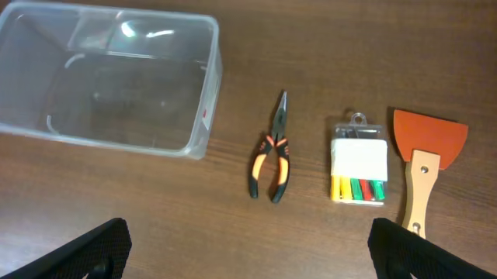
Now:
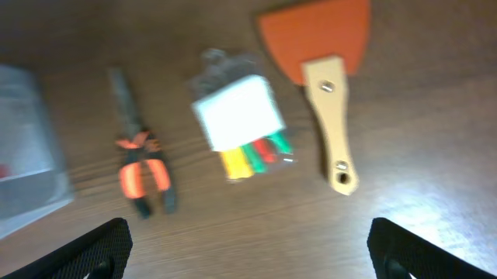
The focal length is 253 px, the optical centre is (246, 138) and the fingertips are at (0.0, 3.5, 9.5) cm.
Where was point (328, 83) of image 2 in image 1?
[425, 168]
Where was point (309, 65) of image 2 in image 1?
[416, 152]
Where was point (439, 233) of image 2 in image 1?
out of view
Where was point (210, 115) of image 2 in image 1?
[342, 150]
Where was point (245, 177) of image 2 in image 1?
[343, 202]
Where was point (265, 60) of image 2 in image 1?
[388, 136]
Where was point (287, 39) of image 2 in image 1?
[409, 131]
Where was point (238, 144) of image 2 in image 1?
[350, 176]
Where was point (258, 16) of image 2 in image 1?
[394, 109]
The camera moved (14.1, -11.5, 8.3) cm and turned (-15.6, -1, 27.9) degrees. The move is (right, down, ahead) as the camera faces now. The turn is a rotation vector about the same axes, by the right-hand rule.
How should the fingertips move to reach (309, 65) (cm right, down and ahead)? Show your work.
Same point in image 1: (416, 152)
Lens distortion: small
Corrected for the turn = (416, 152) rotated by (15.6, 1, -27.9) degrees = (403, -6)
Shift in x = 403 - 309 = 94 px
Pixels from centre = 403 - 246 = 157 px
Depth = (focal length · move right - pixels from centre · move ahead) / shift = (253 · 14.1 - 157 · 8.3) / 94 = (3567.3 - 1303.1) / 94 = 2264.2 / 94 = 24.1 cm
Right of the camera = (x - centre x) · depth / focal length = (309 - 246) · 24.1 / 253 = 6.0 cm
Down from the camera = (y - centre y) · depth / focal length = (65 - 138) · 24.1 / 253 = -7.0 cm
From the fingertips = (right, down, depth) - fingertips = (6.0, -7.0, 24.1) - (0.0, 3.5, 9.5) = (6.0, -10.5, 14.6) cm
Between the fingers? no
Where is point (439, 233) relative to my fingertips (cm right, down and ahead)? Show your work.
Same point in image 1: out of view, so can't triangulate
Estimated depth ≈ 24.6 cm
Right of the camera ≈ 19.1 cm
Down from the camera ≈ 9.4 cm
From the fingertips = (right, down, depth) - fingertips = (19.1, 9.4, 24.6) - (0.0, 3.5, 9.5) = (19.1, 5.9, 15.1) cm
Between the fingers? no
